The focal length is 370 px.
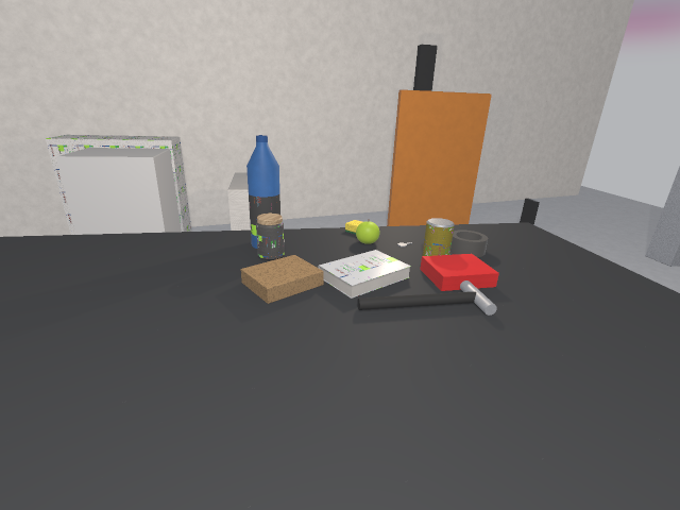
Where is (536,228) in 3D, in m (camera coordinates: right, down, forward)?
(0.713, -0.095, 1.338)

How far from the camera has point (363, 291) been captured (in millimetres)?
838

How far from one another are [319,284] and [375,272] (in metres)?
0.136

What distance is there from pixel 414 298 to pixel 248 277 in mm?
372

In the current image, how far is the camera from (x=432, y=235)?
0.988 meters

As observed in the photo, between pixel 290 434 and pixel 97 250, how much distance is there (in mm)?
847

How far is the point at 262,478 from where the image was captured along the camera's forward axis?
42.2 cm

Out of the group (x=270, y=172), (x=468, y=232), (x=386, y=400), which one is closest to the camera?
(x=386, y=400)

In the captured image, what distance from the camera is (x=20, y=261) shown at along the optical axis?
93.1 centimetres

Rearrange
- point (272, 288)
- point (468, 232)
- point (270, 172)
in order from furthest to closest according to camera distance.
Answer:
point (468, 232)
point (270, 172)
point (272, 288)

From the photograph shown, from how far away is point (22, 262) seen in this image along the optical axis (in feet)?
3.036

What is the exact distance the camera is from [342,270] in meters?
0.875

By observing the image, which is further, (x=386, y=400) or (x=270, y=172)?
(x=270, y=172)

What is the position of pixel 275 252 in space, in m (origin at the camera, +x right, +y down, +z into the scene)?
(-0.172, -0.007, 0.983)

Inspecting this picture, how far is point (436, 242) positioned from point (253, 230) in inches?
20.15

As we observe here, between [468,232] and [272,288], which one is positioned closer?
[272,288]

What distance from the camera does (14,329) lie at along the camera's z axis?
2.187ft

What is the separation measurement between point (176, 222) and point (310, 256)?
152.8 cm

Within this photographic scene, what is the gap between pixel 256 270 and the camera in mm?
848

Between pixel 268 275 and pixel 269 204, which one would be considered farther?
pixel 269 204

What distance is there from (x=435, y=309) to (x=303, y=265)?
321 mm

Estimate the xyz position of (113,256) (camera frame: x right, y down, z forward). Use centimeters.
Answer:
(-60.5, 0.4, 98.1)

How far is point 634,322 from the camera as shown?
30.11 inches
